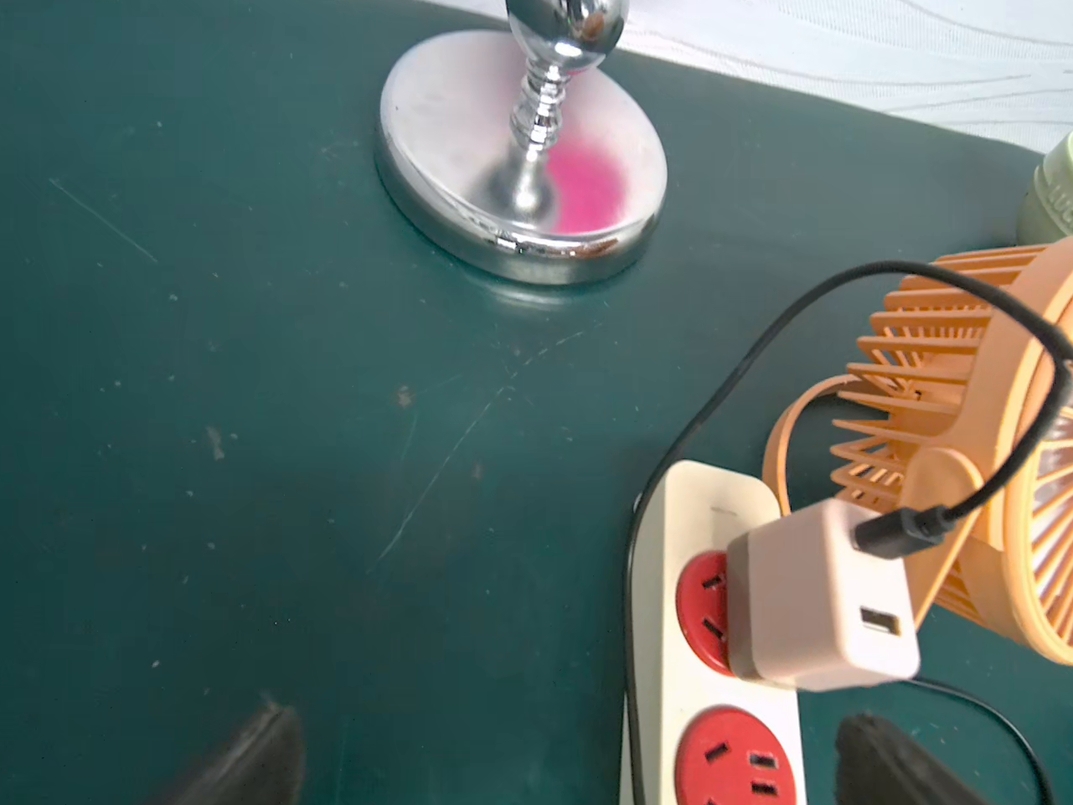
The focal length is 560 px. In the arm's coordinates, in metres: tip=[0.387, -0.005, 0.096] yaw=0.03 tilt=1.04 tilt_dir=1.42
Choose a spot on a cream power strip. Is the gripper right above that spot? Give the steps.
Cream power strip: at (719, 726)
Where the gripper would land: (488, 763)
Gap right in the image ~ 0.059 m
Gap up in the image ~ 0.007 m
Image right, in the arm's axes = (cos(yaw), sin(yaw)) = (cos(0.03), sin(0.03)) = (1.000, 0.030)
Image up, in the arm's axes = (-sin(yaw), cos(yaw)) = (-0.030, 1.000)
Move = gap right * image right + gap up * image up = 0.059 * (1.000, 0.030) + 0.007 * (-0.030, 1.000) = (0.059, 0.009) m
Goal = tip + move = (0.387, -0.005) + (0.059, 0.009) = (0.446, 0.004) m
Length of the move = sqrt(0.059**2 + 0.009**2) = 0.060 m
Lined up (within 0.02 m)? 0.060 >= 0.02, so no
